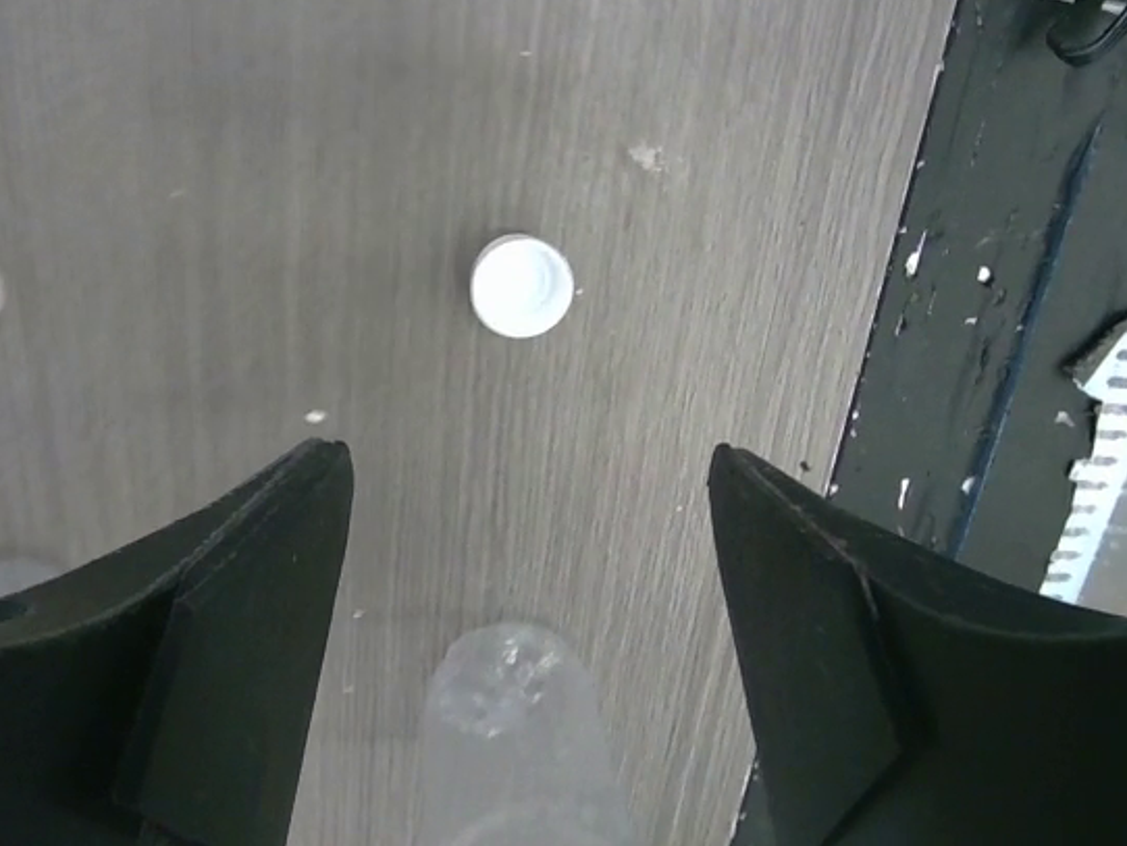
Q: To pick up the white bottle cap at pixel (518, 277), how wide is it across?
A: 3.1 cm or so.
